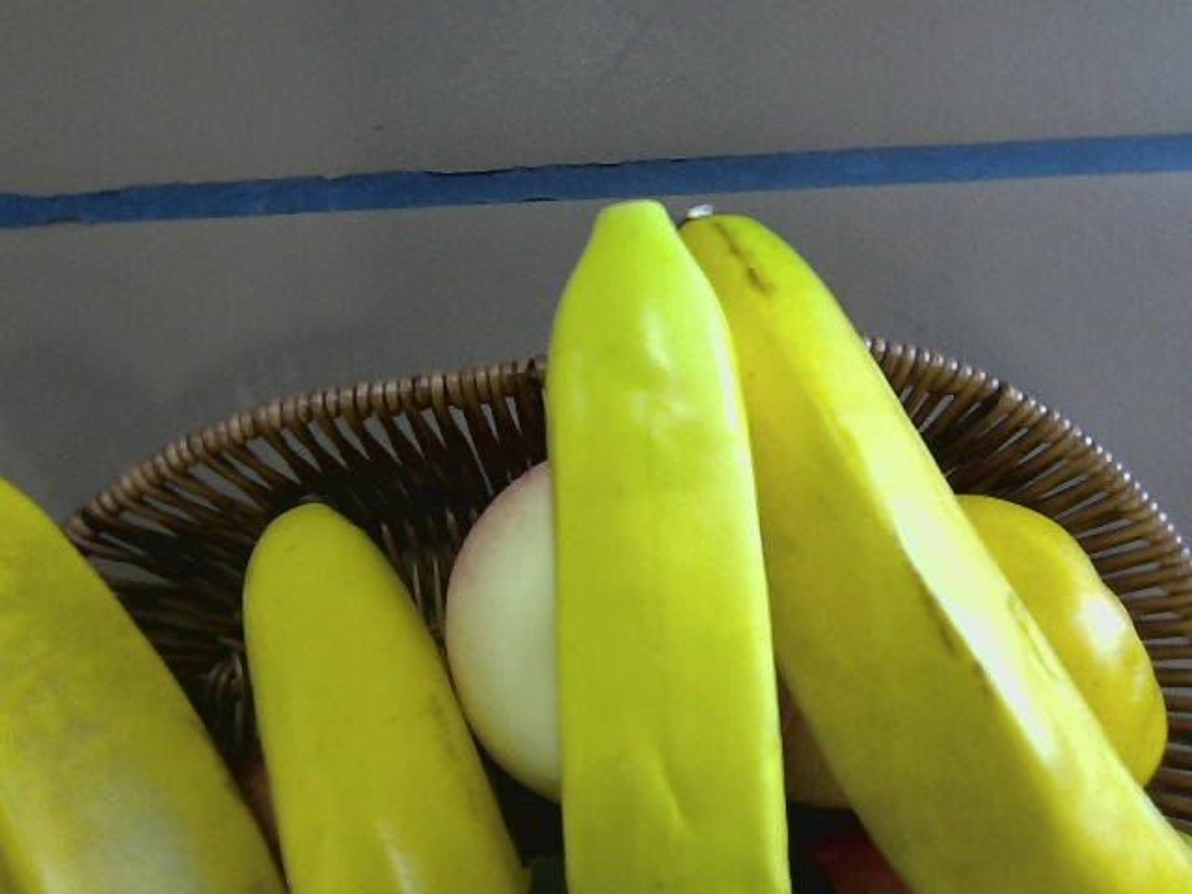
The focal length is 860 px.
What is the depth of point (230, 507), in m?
0.212
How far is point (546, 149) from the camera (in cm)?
23.8
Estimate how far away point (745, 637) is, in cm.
10.5
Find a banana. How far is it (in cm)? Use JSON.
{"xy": [667, 688], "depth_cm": 10.3}
